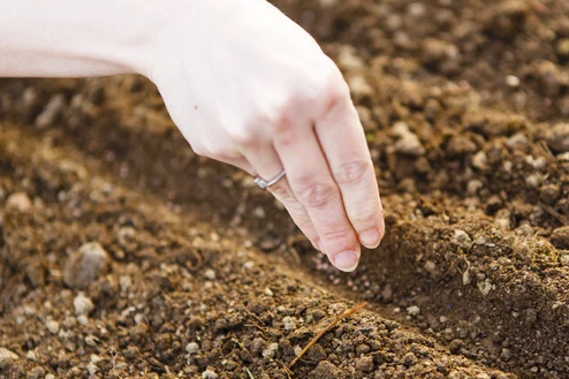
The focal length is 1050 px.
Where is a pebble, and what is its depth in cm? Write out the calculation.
Pixel: (84, 265)
Opposite edges: (67, 285), (101, 248)
Size in the image = sqrt((101 - 67)^2 + (285 - 248)^2) = 50 px
Real size: about 2.5 cm
Distance from the camera = focal length * real size / size in the image = 1050 * 2.5 / 50 = 52.5 cm
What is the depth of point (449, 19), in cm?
61.4
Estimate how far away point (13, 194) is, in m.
0.570
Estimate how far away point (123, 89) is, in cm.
61.8
